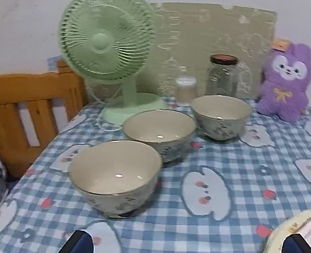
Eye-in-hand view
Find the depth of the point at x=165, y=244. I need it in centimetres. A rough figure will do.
28

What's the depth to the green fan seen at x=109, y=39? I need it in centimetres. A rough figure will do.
45

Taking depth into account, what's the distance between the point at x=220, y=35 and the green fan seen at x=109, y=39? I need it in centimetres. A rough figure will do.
33

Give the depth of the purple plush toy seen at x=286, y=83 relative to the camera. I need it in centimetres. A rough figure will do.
54

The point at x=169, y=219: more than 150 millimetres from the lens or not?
Yep

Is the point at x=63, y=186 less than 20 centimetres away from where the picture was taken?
Nope

